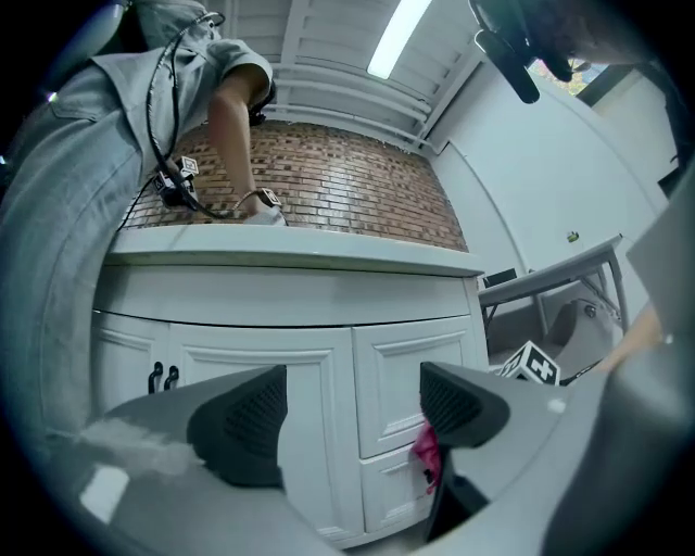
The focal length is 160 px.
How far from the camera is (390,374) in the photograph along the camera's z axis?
244 mm

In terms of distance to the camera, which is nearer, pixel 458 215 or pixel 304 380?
pixel 304 380

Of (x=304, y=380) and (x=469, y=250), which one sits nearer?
(x=304, y=380)

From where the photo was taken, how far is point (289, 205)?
32.72 inches

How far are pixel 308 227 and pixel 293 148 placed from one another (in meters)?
0.763

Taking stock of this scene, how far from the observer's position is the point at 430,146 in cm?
148.2

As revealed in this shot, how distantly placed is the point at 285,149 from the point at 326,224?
2.474 ft

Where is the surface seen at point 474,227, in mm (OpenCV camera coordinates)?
(1042, -440, 1153)

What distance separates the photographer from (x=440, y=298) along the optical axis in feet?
1.053

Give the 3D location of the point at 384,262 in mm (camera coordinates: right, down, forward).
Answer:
(59, -29, 269)

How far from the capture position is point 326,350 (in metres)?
0.229

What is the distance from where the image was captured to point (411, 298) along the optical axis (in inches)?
11.84

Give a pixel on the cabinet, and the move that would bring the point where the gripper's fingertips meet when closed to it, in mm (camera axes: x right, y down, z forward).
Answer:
[283, 327], offset (-105, 17, 117)

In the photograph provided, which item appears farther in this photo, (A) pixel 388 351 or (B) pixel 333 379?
(A) pixel 388 351

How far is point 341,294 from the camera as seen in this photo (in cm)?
26.6

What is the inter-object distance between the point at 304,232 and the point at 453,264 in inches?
11.75

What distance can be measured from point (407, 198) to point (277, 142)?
110.1cm

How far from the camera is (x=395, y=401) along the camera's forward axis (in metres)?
0.231
